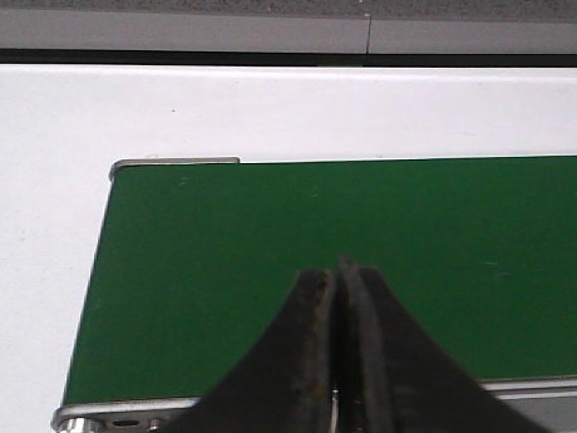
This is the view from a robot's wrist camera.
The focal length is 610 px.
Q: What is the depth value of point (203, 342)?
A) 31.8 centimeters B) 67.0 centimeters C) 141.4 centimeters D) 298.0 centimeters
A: A
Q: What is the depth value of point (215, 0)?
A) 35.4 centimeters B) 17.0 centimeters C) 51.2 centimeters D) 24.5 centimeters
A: C
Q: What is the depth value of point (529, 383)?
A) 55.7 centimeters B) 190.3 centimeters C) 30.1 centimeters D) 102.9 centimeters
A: C
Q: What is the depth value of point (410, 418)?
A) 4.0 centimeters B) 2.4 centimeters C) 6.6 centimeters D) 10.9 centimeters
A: C
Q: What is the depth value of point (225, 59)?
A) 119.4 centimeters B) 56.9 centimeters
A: B
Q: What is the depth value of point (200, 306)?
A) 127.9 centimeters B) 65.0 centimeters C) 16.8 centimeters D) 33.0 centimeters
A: D
